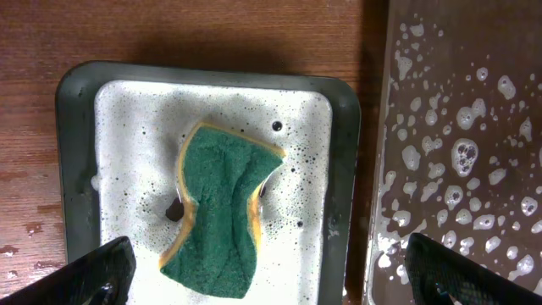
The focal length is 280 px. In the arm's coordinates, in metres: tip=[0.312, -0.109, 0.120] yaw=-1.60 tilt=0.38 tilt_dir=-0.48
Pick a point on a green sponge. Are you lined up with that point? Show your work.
Green sponge: pixel (229, 162)
Where the gripper would land: (247, 185)
Error right in the image ≈ -0.012 m
Error up in the image ≈ 0.017 m
Image right, in the arm's axes = (cos(yaw), sin(yaw)) = (cos(-1.60), sin(-1.60)) = (-0.029, -1.000)
Image up, in the arm's axes = (-sin(yaw), cos(yaw)) = (1.000, -0.029)
Move = error right × image right + error up × image up = -0.012 × (-0.029, -1.000) + 0.017 × (1.000, -0.029) = (0.017, 0.012) m
Target = tip + move = (0.312, -0.109) + (0.017, 0.012) = (0.329, -0.097) m
Length of the move = √(0.017² + 0.012²) = 0.021 m
Lined up (within 0.02 m)? 0.021 ≥ 0.02, so no
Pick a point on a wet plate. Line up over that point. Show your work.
Wet plate: pixel (147, 113)
Where the gripper would land: (247, 185)
Error right in the image ≈ -0.069 m
Error up in the image ≈ 0.049 m
Image right, in the arm's axes = (cos(yaw), sin(yaw)) = (cos(-1.60), sin(-1.60)) = (-0.029, -1.000)
Image up, in the arm's axes = (-sin(yaw), cos(yaw)) = (1.000, -0.029)
Move = error right × image right + error up × image up = -0.069 × (-0.029, -1.000) + 0.049 × (1.000, -0.029) = (0.051, 0.068) m
Target = tip + move = (0.312, -0.109) + (0.051, 0.068) = (0.363, -0.041) m
Length of the move = √(0.051² + 0.068²) = 0.085 m
Lined up already (within 0.02 m)? 0.085 ≥ 0.02, so no
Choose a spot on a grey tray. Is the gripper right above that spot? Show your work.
Grey tray: pixel (85, 79)
Where the gripper would land: (247, 185)
Error right in the image ≈ -0.099 m
Error up in the image ≈ 0.069 m
Image right, in the arm's axes = (cos(yaw), sin(yaw)) = (cos(-1.60), sin(-1.60)) = (-0.029, -1.000)
Image up, in the arm's axes = (-sin(yaw), cos(yaw)) = (1.000, -0.029)
Move = error right × image right + error up × image up = -0.099 × (-0.029, -1.000) + 0.069 × (1.000, -0.029) = (0.072, 0.097) m
Target = tip + move = (0.312, -0.109) + (0.072, 0.097) = (0.384, -0.012) m
Length of the move = √(0.072² + 0.097²) = 0.121 m
Lined up (within 0.02 m)? 0.121 ≥ 0.02, so no
